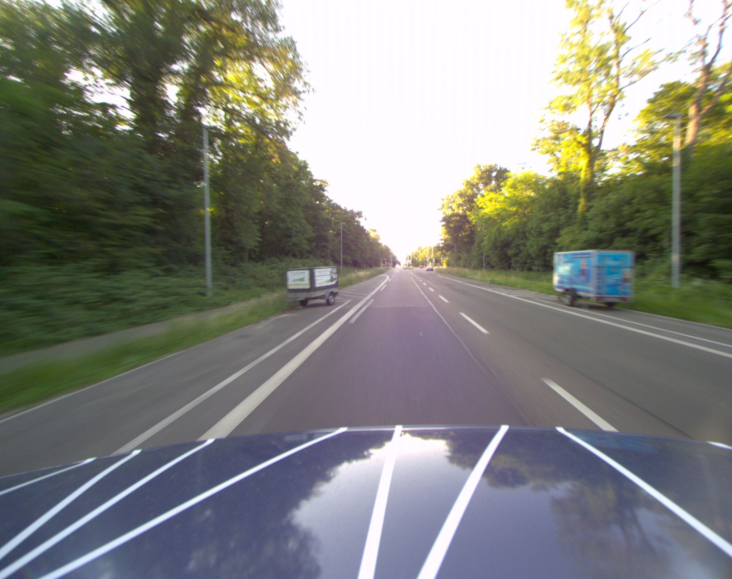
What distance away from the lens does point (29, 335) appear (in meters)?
7.94

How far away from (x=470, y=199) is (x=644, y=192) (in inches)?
1610

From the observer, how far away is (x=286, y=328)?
30.9 ft

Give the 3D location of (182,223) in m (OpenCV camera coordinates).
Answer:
(-9.54, -3.50, 17.48)

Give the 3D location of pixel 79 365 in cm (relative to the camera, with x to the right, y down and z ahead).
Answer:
(-463, 121, 578)

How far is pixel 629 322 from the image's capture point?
843cm

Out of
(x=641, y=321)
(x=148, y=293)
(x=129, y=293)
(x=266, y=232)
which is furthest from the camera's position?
(x=266, y=232)

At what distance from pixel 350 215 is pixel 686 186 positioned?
186ft

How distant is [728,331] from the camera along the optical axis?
7.10 metres

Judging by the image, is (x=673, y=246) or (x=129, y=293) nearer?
(x=129, y=293)

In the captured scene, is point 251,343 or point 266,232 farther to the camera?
point 266,232

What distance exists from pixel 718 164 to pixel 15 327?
84.5ft

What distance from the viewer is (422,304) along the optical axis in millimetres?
13039

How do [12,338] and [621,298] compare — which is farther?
[621,298]

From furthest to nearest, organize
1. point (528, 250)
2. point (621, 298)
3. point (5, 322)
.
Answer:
point (528, 250), point (621, 298), point (5, 322)

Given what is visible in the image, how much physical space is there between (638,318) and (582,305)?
302cm

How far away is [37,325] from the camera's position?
8.62 metres

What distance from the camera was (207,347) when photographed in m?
7.69

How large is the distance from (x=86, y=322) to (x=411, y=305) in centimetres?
987

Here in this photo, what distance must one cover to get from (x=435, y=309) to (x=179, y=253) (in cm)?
1630

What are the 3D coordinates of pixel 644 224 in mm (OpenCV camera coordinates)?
(16722, -3830, 16813)

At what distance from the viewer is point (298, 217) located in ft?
123

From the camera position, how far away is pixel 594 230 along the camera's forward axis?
22.1 meters
